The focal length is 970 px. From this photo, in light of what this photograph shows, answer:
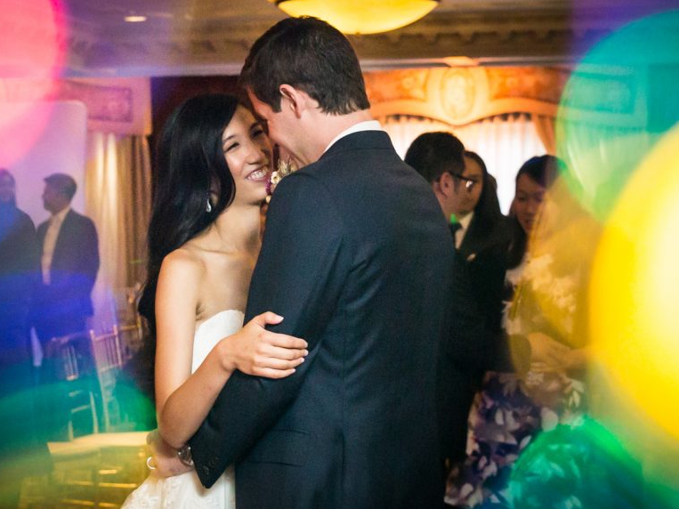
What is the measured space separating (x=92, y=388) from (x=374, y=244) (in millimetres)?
3253

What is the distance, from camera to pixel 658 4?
7827 millimetres

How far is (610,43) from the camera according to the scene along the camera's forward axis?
8.74 meters

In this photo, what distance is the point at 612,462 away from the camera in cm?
396

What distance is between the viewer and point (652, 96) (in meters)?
8.96

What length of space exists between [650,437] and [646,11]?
205 inches

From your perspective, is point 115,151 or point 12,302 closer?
point 12,302

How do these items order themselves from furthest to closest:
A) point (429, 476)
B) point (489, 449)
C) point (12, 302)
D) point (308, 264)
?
point (489, 449) > point (12, 302) > point (429, 476) > point (308, 264)

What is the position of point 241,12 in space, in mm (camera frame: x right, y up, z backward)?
(-816, 2014, -8084)

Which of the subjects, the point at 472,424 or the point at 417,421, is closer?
the point at 417,421

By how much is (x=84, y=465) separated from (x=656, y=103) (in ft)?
21.3

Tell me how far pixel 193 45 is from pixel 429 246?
25.4 feet

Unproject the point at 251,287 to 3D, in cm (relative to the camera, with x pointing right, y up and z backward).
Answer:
(-16, -6, -176)

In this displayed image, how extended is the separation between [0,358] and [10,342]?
8cm

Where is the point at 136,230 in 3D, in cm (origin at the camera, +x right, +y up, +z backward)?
(-205, 25, -980)

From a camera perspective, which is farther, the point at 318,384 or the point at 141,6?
the point at 141,6

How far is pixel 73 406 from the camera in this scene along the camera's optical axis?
4774mm

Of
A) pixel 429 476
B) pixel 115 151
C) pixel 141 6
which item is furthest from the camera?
pixel 115 151

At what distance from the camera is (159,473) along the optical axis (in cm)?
218

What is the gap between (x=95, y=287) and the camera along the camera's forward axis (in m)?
9.16

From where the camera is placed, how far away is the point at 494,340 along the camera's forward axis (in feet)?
11.2

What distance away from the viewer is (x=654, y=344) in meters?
3.58

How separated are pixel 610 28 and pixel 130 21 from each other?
4.15 meters
